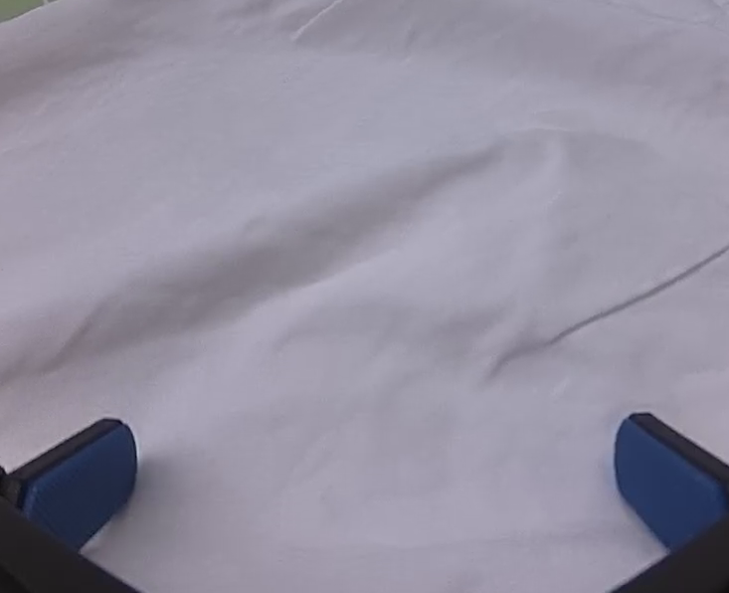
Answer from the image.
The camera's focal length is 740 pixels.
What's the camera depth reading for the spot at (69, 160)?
Approximately 8.6 inches.
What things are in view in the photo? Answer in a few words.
Wrinkled pale fabric, two blue-and-black gripper fingers
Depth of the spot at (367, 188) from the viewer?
Approximately 7.7 inches.
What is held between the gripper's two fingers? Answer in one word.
Nothing
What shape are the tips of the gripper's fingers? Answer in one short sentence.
They are flat pads with rounded ends.
